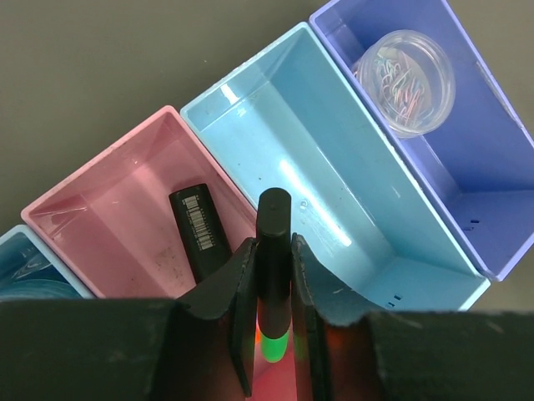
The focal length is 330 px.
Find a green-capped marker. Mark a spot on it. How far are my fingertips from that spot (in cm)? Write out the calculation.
Where the fingertips would meet: pixel (273, 243), depth ~ 14.9 cm
Green-capped marker: pixel (273, 348), depth ~ 15.5 cm
Ahead = object depth - fingertip depth = 15.5 - 14.9 = 0.6 cm
Right of the fingertips ~ 0.0 cm
Down from the fingertips ~ 5.1 cm
Distance = sqrt(ahead**2 + right**2 + down**2) = sqrt(0.6**2 + 0.0**2 + 5.1**2) = 5.1 cm
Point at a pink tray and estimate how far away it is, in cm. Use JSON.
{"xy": [106, 219], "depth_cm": 19.5}
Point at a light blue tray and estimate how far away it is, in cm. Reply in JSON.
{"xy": [284, 123], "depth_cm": 21.9}
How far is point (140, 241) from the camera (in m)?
0.201
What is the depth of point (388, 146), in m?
0.162
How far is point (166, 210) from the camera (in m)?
0.204
